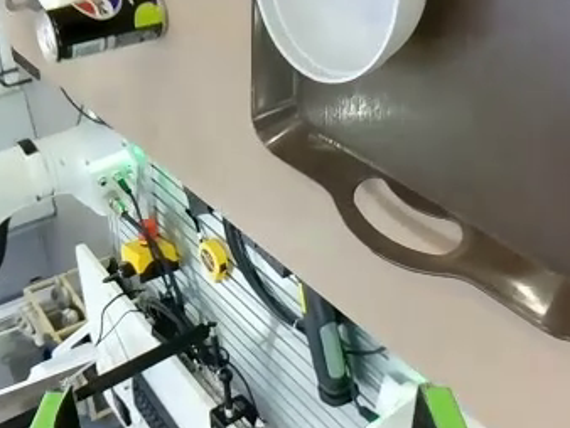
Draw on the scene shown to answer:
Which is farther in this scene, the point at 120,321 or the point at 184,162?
the point at 120,321

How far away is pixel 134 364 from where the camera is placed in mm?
848

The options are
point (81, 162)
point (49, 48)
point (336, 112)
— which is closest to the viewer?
point (336, 112)

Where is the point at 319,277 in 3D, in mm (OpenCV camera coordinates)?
(29, 52, 504)

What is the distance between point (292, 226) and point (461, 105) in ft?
0.704

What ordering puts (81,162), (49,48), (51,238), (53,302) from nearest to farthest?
1. (49,48)
2. (81,162)
3. (53,302)
4. (51,238)

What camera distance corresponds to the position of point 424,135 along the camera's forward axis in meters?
0.359

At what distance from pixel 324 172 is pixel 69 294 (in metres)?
3.881

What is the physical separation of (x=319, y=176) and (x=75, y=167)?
728 millimetres

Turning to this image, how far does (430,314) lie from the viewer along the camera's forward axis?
0.408 metres

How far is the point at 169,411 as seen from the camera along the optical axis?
4.118 ft

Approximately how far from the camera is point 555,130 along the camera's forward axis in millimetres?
286

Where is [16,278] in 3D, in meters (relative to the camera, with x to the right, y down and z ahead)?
(-2.167, 0.519, 4.594)

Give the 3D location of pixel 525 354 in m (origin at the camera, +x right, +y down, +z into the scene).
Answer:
(0.148, 0.084, 0.348)

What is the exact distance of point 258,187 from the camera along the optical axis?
20.89 inches

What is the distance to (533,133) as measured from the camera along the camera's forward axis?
29.7 cm

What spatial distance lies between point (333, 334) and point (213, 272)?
30.4 centimetres

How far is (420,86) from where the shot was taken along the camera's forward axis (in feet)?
1.144

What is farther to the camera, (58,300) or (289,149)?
(58,300)

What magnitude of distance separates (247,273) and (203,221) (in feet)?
0.416

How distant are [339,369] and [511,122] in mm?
494

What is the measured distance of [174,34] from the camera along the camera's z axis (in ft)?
1.836
